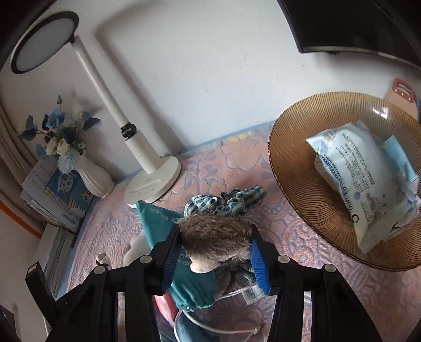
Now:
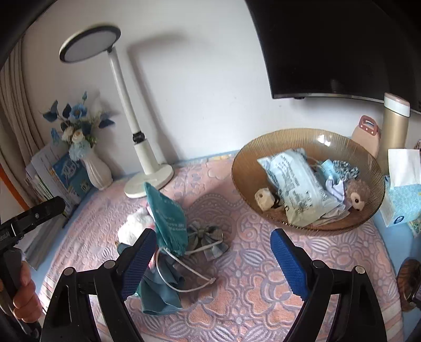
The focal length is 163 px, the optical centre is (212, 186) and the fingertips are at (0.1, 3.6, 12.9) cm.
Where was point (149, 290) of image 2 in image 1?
out of view
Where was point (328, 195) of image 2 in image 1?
[402, 196]
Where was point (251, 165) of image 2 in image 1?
[291, 147]
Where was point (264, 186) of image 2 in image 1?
[315, 179]
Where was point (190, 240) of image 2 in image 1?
[219, 277]
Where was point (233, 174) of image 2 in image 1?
[272, 165]
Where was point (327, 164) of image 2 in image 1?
[394, 145]
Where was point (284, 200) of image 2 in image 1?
[352, 205]
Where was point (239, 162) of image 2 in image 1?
[275, 146]
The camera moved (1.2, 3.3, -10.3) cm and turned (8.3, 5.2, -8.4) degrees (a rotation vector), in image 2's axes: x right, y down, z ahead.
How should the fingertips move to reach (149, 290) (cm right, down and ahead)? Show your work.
Same point in image 1: out of view, so can't triangulate
Estimated depth ≈ 16.3 cm
Right of the camera ≈ -7.9 cm
Down from the camera ≈ 13.1 cm
Offset = (right, down, depth) − fingertips = (-7.9, 13.1, 16.3) − (0.1, 3.6, 12.9) = (-8.0, 9.5, 3.4) cm
Between the fingers? no
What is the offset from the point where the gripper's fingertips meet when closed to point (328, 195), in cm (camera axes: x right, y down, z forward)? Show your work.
Same point in image 1: (402, 196)
Lens distortion: too large to triangulate
Estimated depth ≈ 18.8 cm
Right of the camera ≈ 16.5 cm
Down from the camera ≈ 1.3 cm
Offset = (right, down, depth) − fingertips = (16.5, 1.3, 18.8) − (0.1, 3.6, 12.9) = (16.4, -2.3, 5.9) cm
Between the fingers? no
